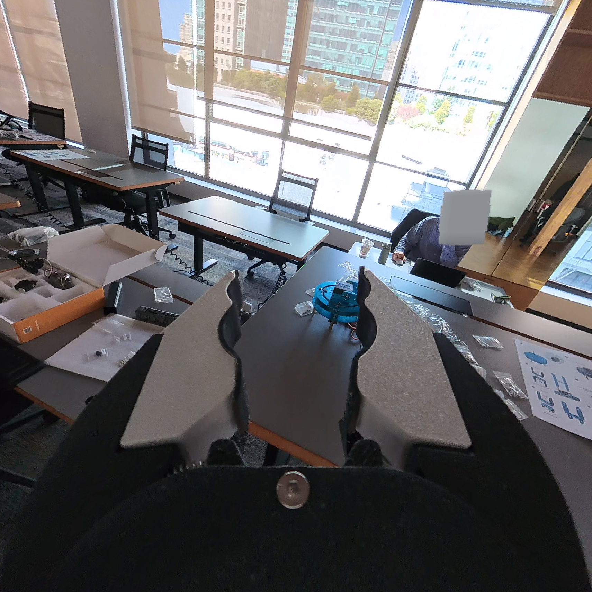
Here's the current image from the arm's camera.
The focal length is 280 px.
**Question:** Which one is closer to the lens, the surface at 454,69 or the surface at 38,123, in this image?
**Answer:** the surface at 454,69

**Question:** The surface at 190,193 vs the surface at 568,195: is the first one nearer the camera? True or false?
**Answer:** false

**Question:** For my depth test, please say which of the surface at 276,184 and the surface at 278,436 is the farther object.
**Answer:** the surface at 276,184

**Question:** How far off is the surface at 580,459 from whoever took this picture (centimetres)?
**Answer:** 46cm

